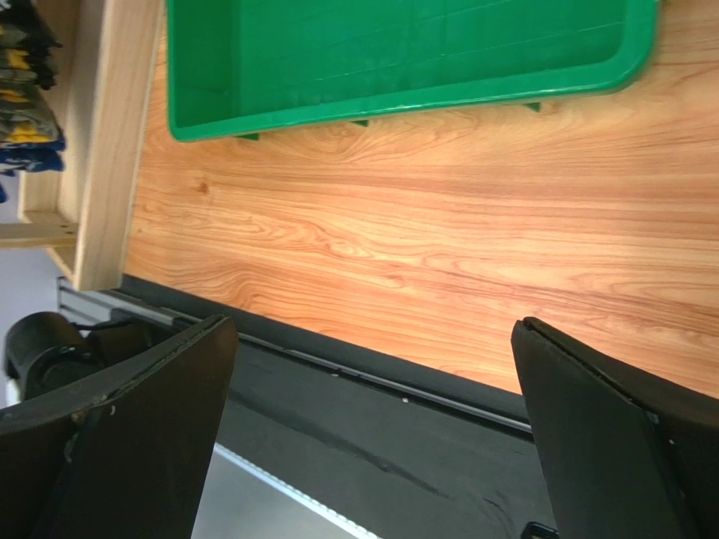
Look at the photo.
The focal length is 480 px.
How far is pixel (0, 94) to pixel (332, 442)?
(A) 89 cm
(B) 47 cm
(B)
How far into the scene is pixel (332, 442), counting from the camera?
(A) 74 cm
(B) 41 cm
(B)
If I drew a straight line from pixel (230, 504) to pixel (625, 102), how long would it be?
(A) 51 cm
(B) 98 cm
(A)
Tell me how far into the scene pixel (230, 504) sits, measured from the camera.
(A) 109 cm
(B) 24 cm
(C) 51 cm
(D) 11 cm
(C)
